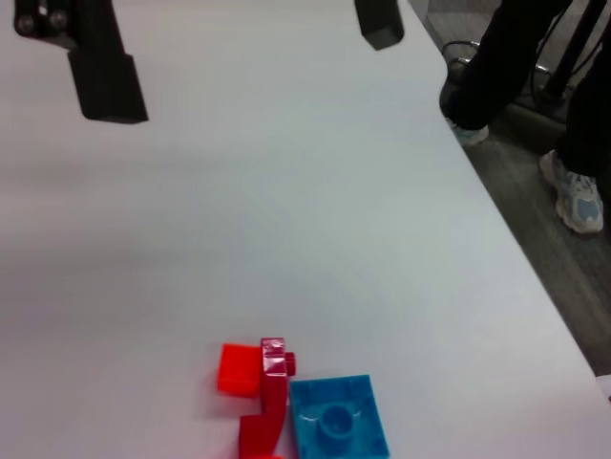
Operator: Is the surface at (290, 203) nearer than 60 cm to the camera or not? (Y/N)
Robot: Y
Operator: Tell me which of the surface at (20, 360) and the surface at (356, 194) sits nearer to the lens. Answer in a sentence.
Robot: Depth-wise, of the surface at (20, 360) and the surface at (356, 194), the nearer is the surface at (20, 360).
Operator: So how far is the surface at (136, 55) from the surface at (443, 34)? Answer in a sentence.
Robot: As the crow flies, the surface at (136, 55) to the surface at (443, 34) is 161.3 cm.
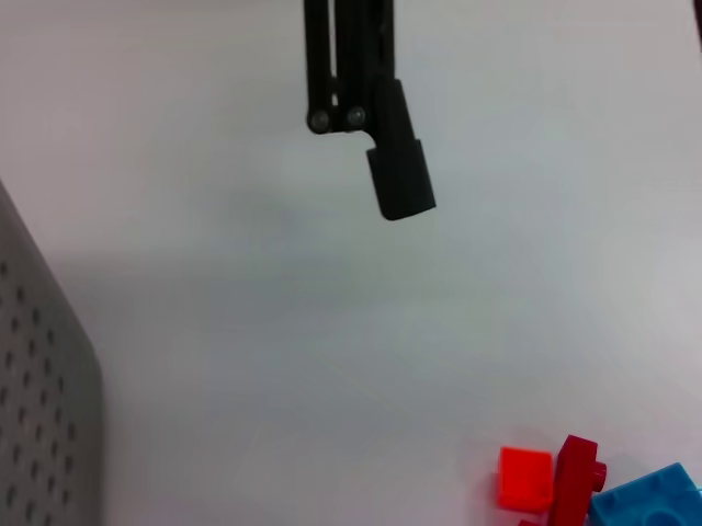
Operator: Is the surface at (270, 393) nearer than 52 cm to the camera or not? (Y/N)
Robot: Y
Operator: Tell me which of the surface at (547, 161) and the surface at (600, 329) sits nearer to the lens. Answer in a sentence.
Robot: Depth-wise, of the surface at (547, 161) and the surface at (600, 329), the nearer is the surface at (600, 329).
Operator: So how far is the surface at (24, 213) from the surface at (41, 205)? Answer in a sentence.
Robot: As the crow flies, the surface at (24, 213) to the surface at (41, 205) is 0.8 cm.
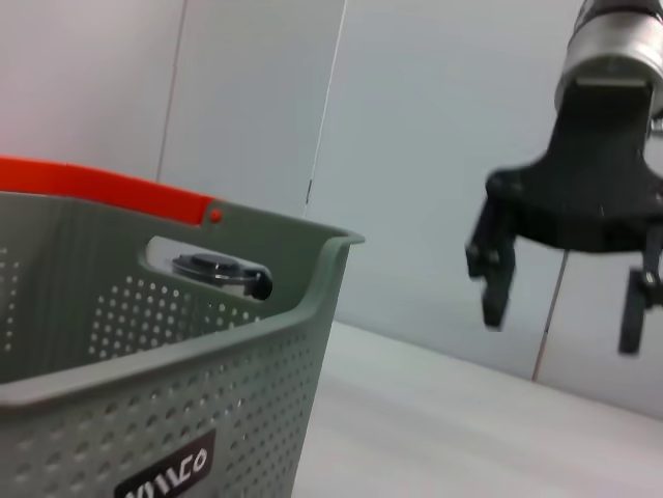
Operator: Is the surface at (481, 394) nearer than 200 cm to the camera or not? (Y/N)
Robot: Y
Operator: Tell me which of the surface at (541, 433) and the surface at (274, 255) sits nearer to the lens. Answer in a sentence.
Robot: Depth-wise, of the surface at (541, 433) and the surface at (274, 255), the nearer is the surface at (274, 255).
Operator: So how far is the surface at (449, 115) from the surface at (81, 199)? Answer in a sentence.
Robot: As the crow flies, the surface at (449, 115) to the surface at (81, 199) is 56.5 cm.
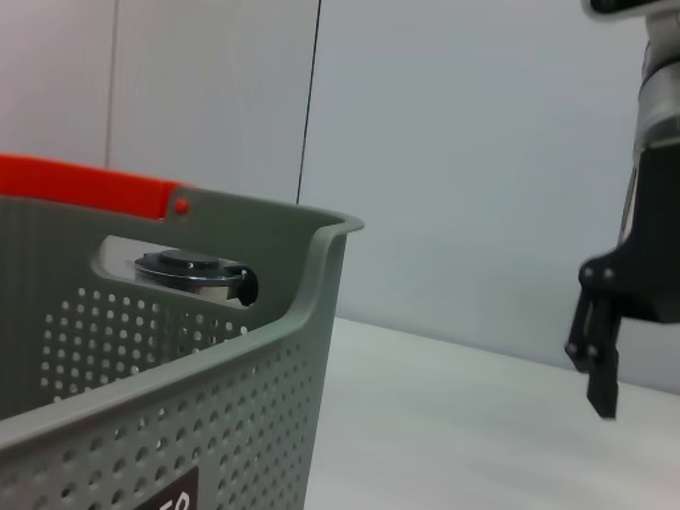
Operator: Is the surface at (524, 300) nearer than 200 cm to the camera or not? (Y/N)
Robot: Y
Operator: Tell me which of the surface at (315, 494) and the surface at (554, 140) sits nearer to the lens. Answer in a sentence.
Robot: Depth-wise, of the surface at (315, 494) and the surface at (554, 140), the nearer is the surface at (315, 494).
Operator: So how far is the surface at (598, 464) from the surface at (524, 300)? Answer in a sentence.
Robot: As the crow flies, the surface at (598, 464) to the surface at (524, 300) is 29.7 cm.
